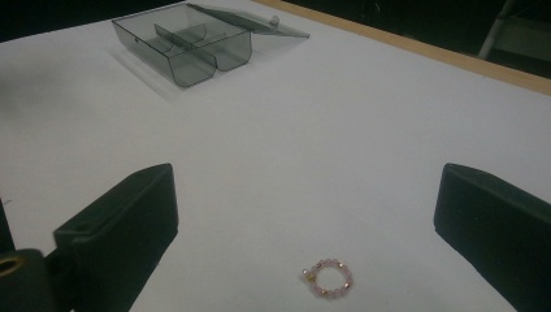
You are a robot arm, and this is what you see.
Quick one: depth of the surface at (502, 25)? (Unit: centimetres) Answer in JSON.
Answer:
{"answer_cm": 135.5}
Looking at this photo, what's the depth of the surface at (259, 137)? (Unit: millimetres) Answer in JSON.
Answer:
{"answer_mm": 290}
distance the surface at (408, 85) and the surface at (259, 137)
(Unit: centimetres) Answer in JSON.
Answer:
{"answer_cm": 21.4}
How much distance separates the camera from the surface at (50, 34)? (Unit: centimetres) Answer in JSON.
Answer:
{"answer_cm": 50.3}
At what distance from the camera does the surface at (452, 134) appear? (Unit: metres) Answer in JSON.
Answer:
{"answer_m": 0.291}
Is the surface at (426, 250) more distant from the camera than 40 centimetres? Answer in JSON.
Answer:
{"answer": false}
